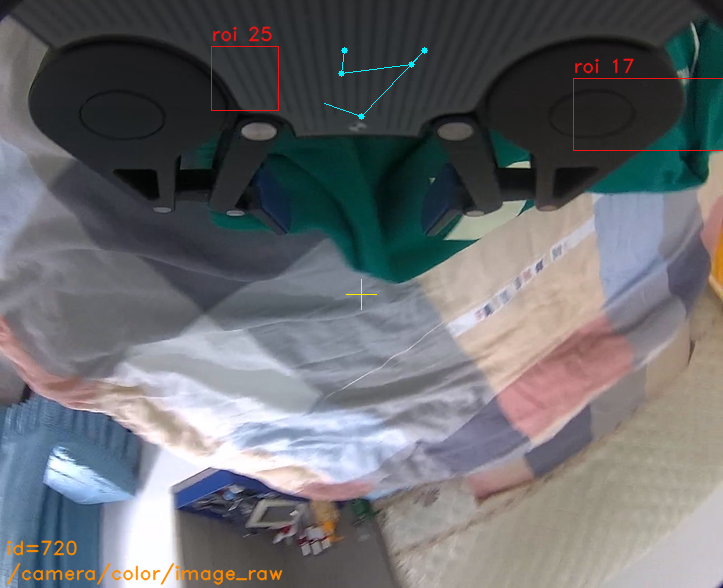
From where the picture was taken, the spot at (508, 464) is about 0.62 m away.
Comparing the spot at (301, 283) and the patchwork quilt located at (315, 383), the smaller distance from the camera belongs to the spot at (301, 283).
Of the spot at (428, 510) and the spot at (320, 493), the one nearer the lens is the spot at (320, 493).
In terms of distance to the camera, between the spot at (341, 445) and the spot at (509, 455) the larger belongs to the spot at (509, 455).
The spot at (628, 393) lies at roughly 0.55 m from the camera.
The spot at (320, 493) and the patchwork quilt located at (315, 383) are 0.36 m apart.
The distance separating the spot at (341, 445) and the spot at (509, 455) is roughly 0.34 m.
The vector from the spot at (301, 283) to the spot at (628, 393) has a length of 0.75 m.
